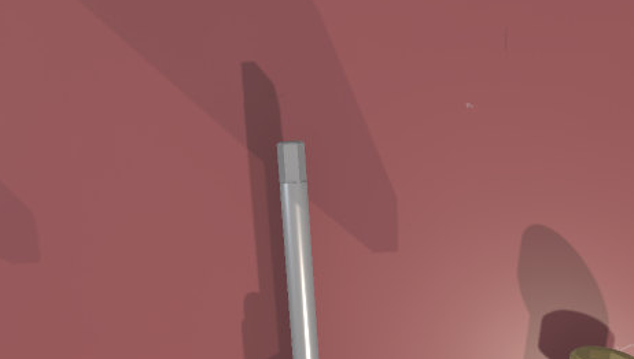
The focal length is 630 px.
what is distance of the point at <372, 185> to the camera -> ~16.5 cm
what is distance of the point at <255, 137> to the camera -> ~16.3 cm
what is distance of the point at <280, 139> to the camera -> ~16.3 cm
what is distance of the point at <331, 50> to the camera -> ~16.0 cm
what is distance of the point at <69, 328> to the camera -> ~17.0 cm
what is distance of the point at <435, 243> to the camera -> ~16.8 cm
